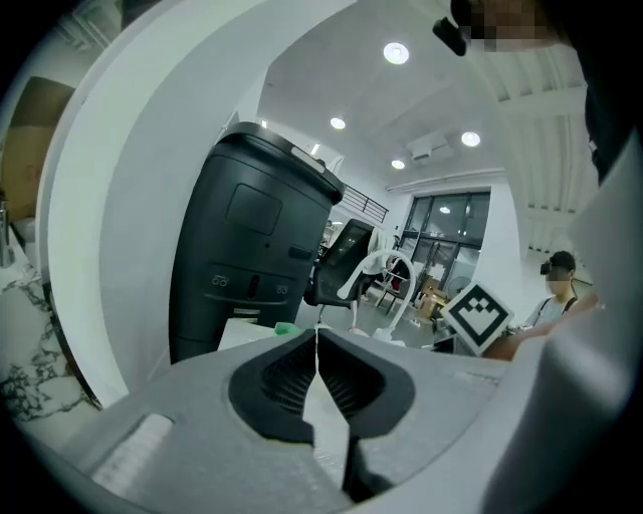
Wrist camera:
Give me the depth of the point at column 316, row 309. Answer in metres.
approximately 1.778 m
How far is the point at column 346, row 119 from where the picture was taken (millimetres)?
approximately 3928 mm
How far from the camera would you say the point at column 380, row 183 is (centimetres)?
approximately 631.0 cm
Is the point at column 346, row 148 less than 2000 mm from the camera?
nope
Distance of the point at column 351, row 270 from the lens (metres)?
approximately 1.054 m
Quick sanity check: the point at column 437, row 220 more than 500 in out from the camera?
nope
